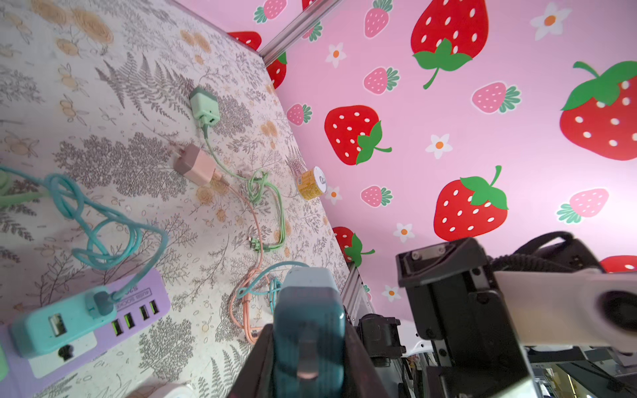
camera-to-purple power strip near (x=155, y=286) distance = 23.0 cm
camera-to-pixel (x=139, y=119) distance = 30.2 cm
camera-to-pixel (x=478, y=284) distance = 18.4 cm
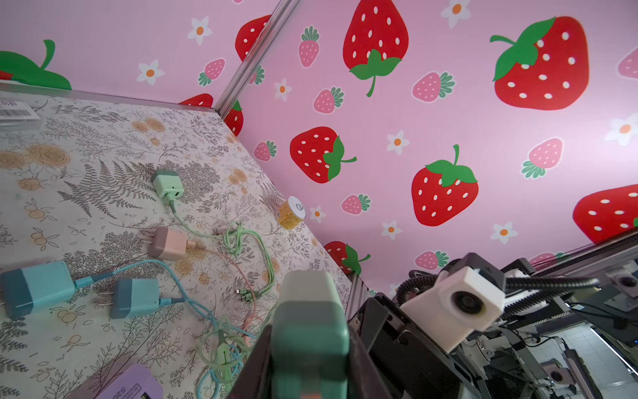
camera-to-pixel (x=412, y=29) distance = 56.3 cm
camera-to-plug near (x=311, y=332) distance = 7.5 cm
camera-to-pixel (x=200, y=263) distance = 40.6 cm
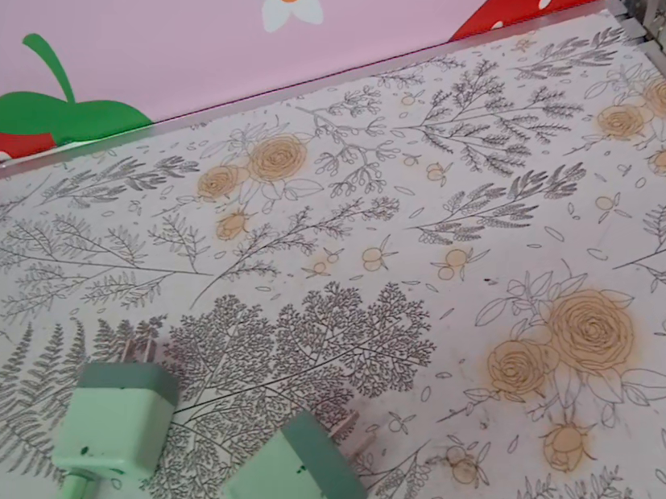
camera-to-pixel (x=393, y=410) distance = 25.5 cm
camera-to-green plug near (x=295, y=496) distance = 21.8 cm
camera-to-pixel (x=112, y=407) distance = 26.0 cm
